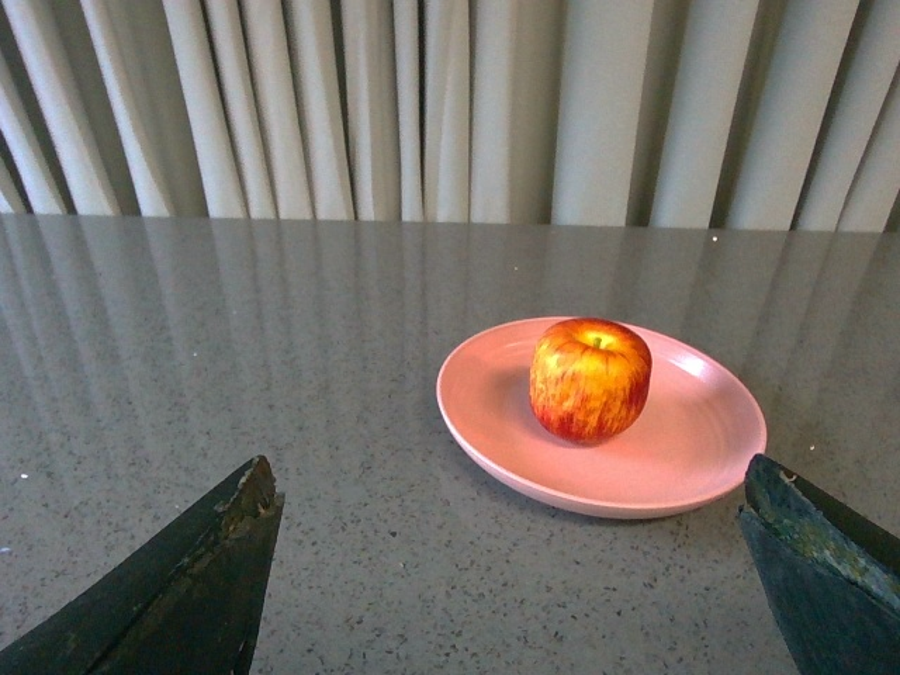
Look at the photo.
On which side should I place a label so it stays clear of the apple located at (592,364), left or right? left
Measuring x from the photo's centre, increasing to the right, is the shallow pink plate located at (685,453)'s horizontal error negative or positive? positive
